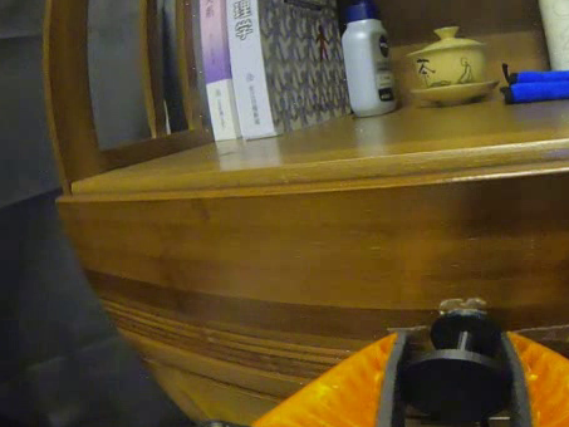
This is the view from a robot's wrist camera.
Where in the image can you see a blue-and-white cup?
can't see any blue-and-white cup

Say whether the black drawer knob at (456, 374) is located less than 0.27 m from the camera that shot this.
yes

